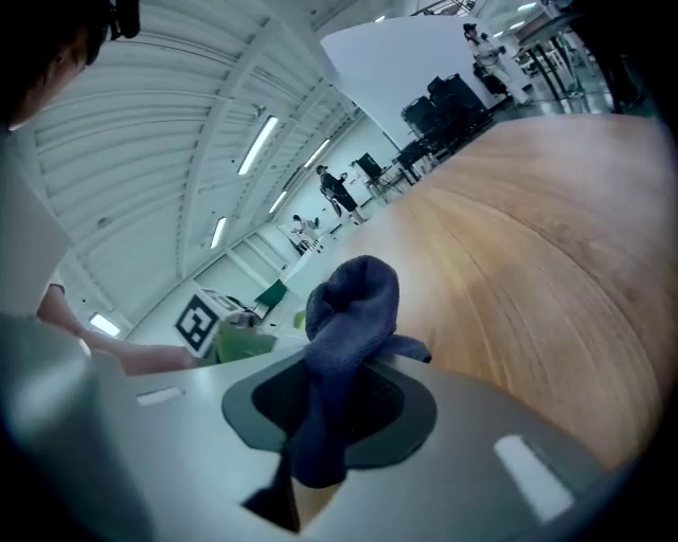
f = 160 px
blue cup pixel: can't see any blue cup
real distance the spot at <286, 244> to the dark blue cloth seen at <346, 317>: 6.44 meters
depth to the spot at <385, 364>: 0.07 meters
